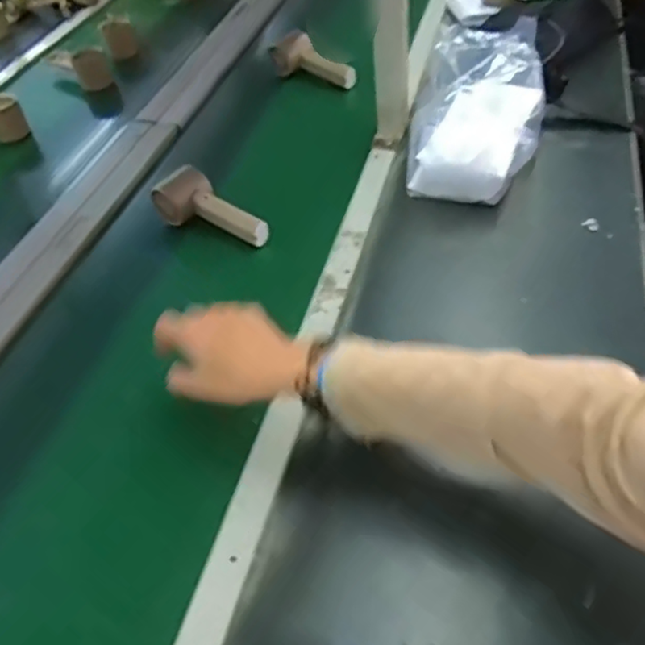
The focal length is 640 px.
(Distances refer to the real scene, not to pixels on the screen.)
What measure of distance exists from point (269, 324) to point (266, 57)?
0.638m

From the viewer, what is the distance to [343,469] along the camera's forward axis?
1.775ft

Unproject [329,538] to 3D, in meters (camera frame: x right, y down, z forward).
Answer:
(0.005, 0.171, 0.507)

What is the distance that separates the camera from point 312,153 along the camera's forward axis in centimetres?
94.7

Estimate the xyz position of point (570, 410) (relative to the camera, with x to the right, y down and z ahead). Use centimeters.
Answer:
(15.1, 5.4, 39.2)

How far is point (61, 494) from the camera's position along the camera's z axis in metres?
0.513

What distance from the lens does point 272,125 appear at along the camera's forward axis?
964 millimetres

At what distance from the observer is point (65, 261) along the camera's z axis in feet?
2.567

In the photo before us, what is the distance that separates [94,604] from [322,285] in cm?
36.7

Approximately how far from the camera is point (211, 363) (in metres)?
0.518

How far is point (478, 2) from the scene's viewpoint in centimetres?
110.7

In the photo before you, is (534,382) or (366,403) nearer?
(534,382)

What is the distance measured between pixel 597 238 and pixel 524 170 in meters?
0.120

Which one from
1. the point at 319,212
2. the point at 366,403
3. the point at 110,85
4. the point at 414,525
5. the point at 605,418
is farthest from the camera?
the point at 110,85

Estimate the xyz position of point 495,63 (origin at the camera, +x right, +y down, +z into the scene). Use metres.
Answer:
(0.223, -0.334, 0.830)

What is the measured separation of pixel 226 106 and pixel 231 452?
0.612 meters

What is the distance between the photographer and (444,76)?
926 mm

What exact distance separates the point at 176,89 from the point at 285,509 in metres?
0.761

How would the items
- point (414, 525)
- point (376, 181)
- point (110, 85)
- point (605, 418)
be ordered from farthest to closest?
1. point (110, 85)
2. point (376, 181)
3. point (414, 525)
4. point (605, 418)

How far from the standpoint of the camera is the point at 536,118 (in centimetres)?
81.9

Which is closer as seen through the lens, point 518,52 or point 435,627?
point 435,627

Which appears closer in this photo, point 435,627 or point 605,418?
point 605,418

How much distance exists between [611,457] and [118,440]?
14.96 inches
